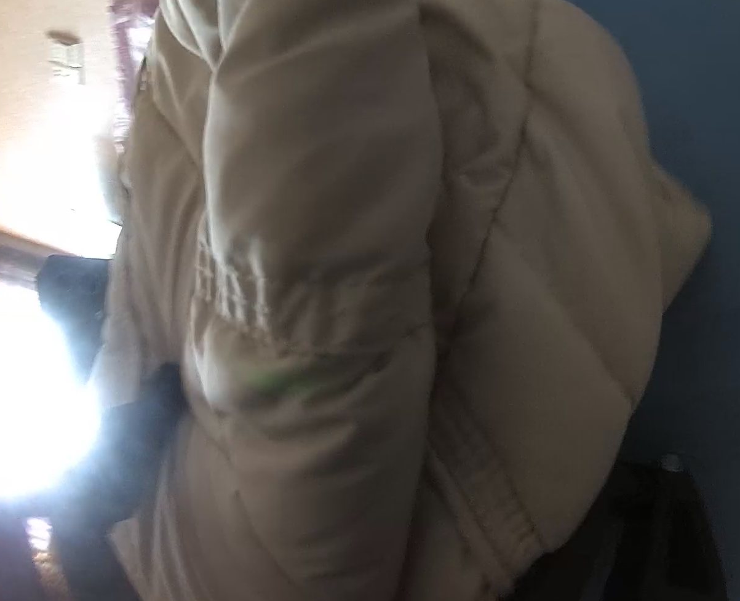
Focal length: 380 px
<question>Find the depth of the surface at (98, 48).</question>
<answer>468 mm</answer>
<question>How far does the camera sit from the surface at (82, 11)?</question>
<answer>365 mm</answer>
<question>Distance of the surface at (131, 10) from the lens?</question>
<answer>307 mm</answer>
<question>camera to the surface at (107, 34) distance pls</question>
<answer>434 mm</answer>
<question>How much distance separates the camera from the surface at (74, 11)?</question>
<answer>358 mm</answer>
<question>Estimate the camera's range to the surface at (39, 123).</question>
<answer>700 mm</answer>
